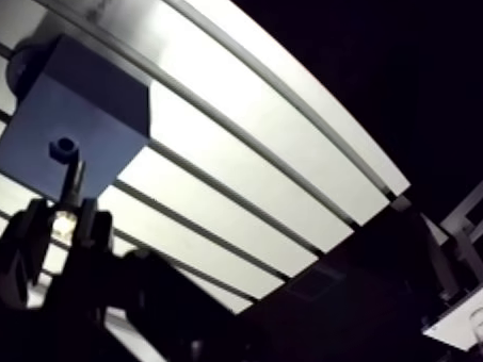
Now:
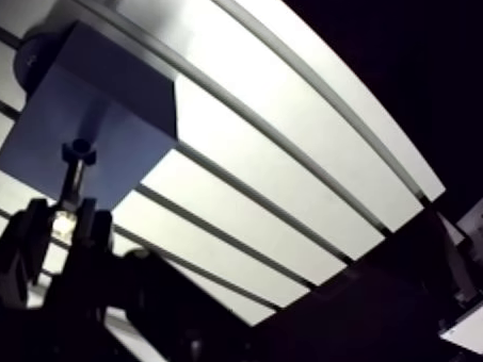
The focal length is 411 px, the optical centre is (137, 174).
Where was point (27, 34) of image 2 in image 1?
[17, 46]
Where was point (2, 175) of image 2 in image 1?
out of view
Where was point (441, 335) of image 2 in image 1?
[424, 332]
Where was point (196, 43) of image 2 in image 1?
[169, 53]
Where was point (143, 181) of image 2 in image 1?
[119, 176]
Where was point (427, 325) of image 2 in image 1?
[409, 322]
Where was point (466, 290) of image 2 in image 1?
[450, 289]
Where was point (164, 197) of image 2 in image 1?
[143, 193]
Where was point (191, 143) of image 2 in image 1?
[162, 141]
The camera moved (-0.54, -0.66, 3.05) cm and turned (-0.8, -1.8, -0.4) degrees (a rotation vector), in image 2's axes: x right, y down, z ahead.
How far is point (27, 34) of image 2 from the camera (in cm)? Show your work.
Match in image 1: (17, 46)
Lens distortion: too large to triangulate
Estimated depth ~ 24.4 cm
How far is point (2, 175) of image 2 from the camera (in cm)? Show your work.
Match in image 1: out of view, so can't triangulate
Estimated depth ~ 31.9 cm
